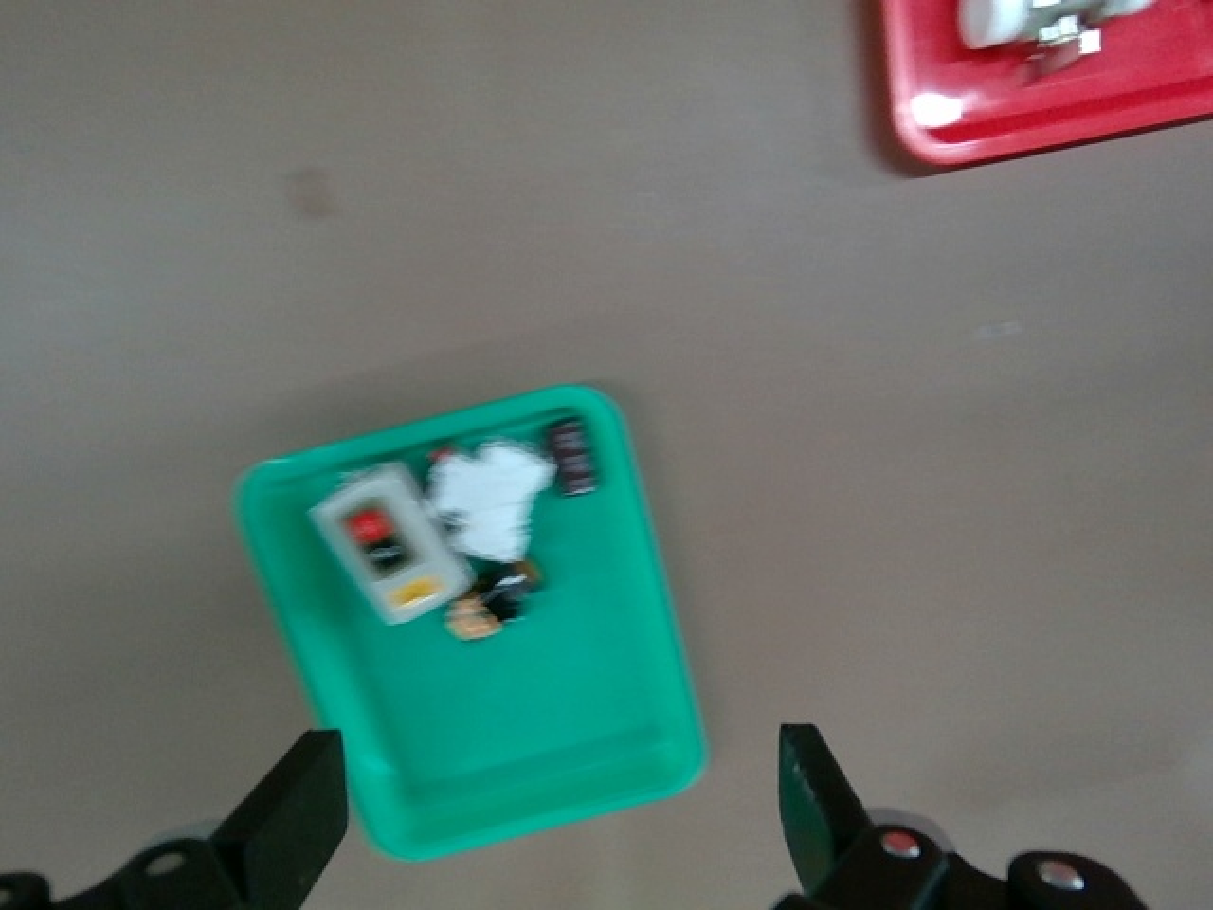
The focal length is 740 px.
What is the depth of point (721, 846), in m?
0.62
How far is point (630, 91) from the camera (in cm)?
46.4
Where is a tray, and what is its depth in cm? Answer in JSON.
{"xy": [561, 719], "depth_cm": 57.5}
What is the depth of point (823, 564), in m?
0.56
